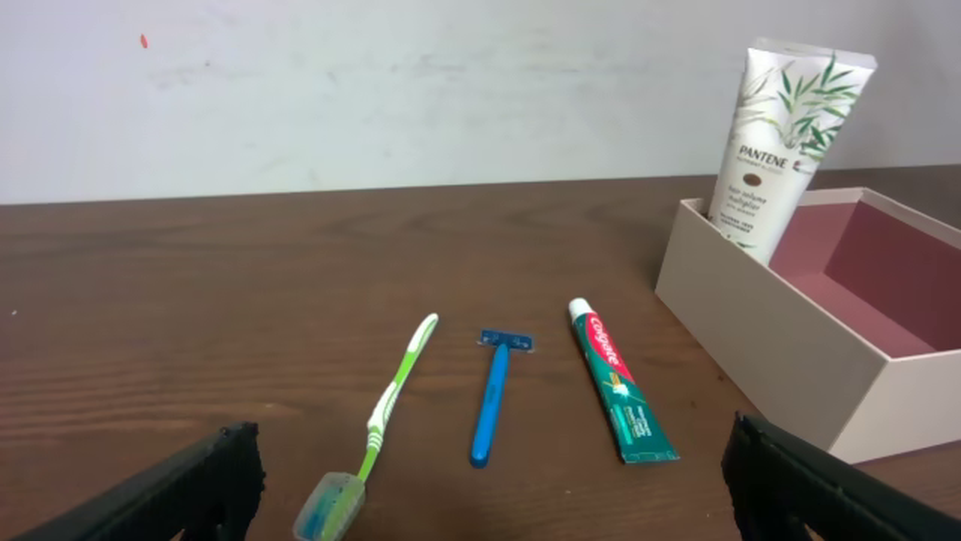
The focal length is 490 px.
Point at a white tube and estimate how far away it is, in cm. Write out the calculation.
Position in the image: (802, 83)
Edge pixels: (734, 113), (820, 161)
Size in the image = √((820 − 734)² + (161 − 113)²) = 98 px
Real size ≈ 6.1 cm
Distance from the camera = focal length × real size / size in the image = 490 × 6.1 / 98 = 30.5 cm
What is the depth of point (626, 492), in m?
0.272
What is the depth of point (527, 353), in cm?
36.4
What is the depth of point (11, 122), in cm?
49.1
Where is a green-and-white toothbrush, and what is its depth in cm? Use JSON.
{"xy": [335, 501], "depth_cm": 24.7}
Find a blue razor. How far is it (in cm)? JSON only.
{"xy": [505, 340], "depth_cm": 36.5}
